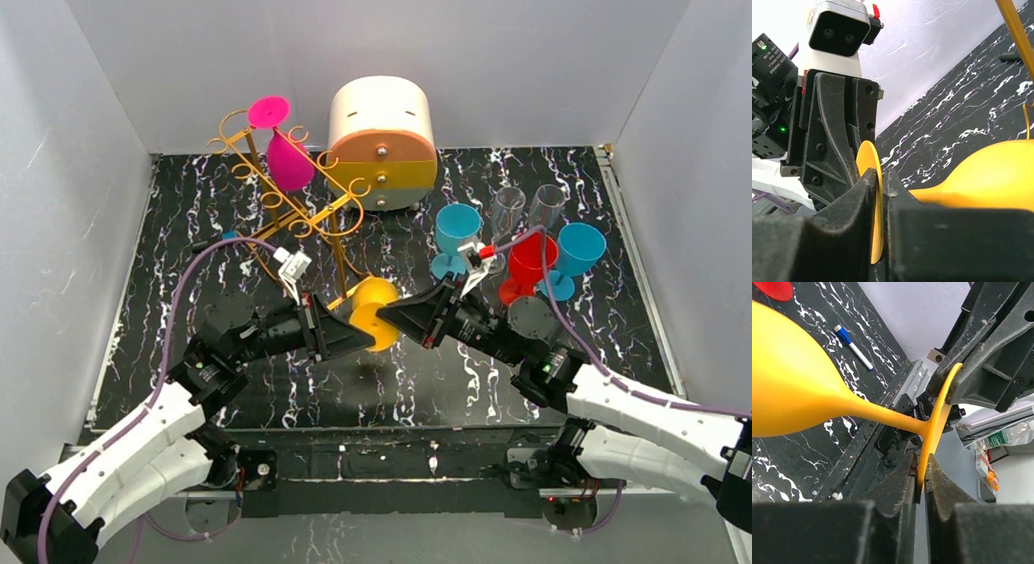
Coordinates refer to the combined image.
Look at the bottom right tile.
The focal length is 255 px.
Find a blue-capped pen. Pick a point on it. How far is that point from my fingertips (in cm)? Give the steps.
Where the fingertips would meet: pixel (919, 455), depth ≈ 14.9 cm
Blue-capped pen: pixel (852, 346), depth ≈ 51.6 cm
Ahead = object depth − fingertip depth = 51.6 − 14.9 = 36.7 cm
Right of the fingertips ≈ -14.3 cm
Down from the fingertips ≈ -17.9 cm
Total distance = √(ahead² + right² + down²) = √(36.7² + (-14.3)² + (-17.9)²) = 43.3 cm
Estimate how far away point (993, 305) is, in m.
0.15
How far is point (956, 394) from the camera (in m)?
0.14
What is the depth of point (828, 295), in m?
0.52
